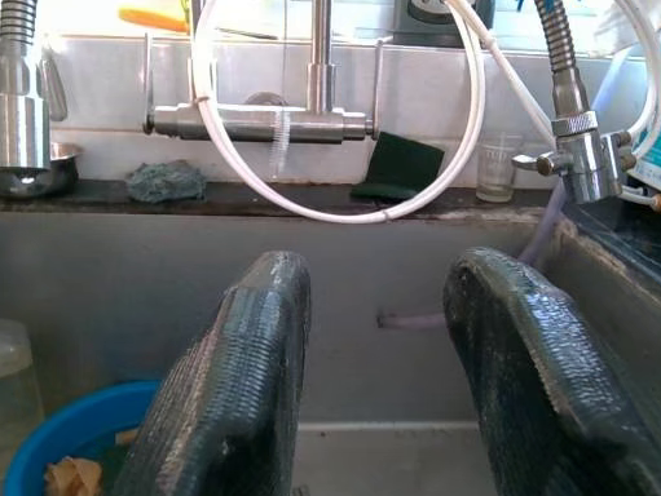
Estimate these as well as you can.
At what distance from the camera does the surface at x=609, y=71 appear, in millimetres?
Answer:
Approximately 437 millimetres.
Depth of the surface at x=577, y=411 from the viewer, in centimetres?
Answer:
Approximately 5.7 centimetres.
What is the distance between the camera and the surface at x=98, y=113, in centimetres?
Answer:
Approximately 45.1 centimetres.
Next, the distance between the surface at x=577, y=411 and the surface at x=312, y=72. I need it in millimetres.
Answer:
Approximately 390 millimetres.
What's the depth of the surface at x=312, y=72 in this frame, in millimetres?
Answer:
Approximately 410 millimetres.
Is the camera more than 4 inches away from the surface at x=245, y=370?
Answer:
No.
